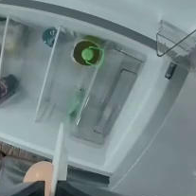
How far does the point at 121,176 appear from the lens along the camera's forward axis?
447 millimetres

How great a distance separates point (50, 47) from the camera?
29.23 inches

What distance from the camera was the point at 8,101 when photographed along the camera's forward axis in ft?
2.067

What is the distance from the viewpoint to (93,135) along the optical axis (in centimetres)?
58.8

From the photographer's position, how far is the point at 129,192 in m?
0.460

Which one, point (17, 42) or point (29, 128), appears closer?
point (29, 128)

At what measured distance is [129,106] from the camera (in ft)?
1.688

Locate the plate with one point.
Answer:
(56, 166)

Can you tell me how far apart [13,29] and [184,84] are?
65.3cm

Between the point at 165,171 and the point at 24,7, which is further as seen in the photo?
the point at 165,171

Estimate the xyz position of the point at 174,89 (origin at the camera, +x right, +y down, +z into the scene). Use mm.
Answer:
(202, -25, 382)

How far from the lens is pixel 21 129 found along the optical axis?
49.3cm

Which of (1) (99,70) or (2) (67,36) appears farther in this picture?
(2) (67,36)

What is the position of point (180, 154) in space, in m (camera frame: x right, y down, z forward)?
(0.261, 0.163, 0.421)

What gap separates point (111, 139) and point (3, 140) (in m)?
0.413

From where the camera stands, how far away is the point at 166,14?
23.8 cm

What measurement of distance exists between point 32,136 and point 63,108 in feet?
1.139

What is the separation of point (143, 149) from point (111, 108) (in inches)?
7.99
